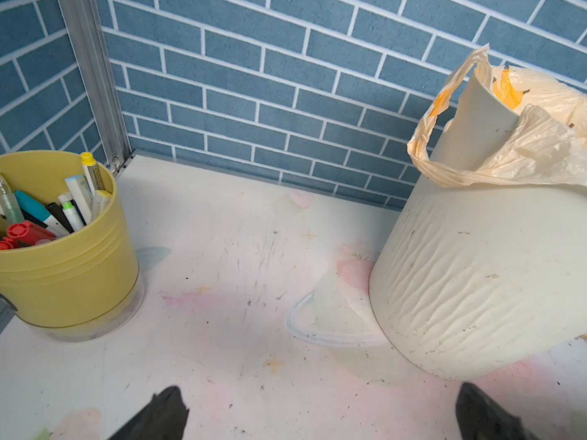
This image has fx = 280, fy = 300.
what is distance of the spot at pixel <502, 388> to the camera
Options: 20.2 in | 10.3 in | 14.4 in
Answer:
14.4 in
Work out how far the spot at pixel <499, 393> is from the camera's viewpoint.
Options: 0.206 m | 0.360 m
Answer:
0.360 m
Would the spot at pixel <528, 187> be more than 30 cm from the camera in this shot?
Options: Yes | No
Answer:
No
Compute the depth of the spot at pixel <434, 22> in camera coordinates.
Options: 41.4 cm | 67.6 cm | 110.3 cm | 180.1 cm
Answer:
41.4 cm
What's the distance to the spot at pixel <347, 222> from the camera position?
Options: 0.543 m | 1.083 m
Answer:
0.543 m
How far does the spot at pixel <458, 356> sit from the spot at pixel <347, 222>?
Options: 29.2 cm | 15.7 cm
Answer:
29.2 cm
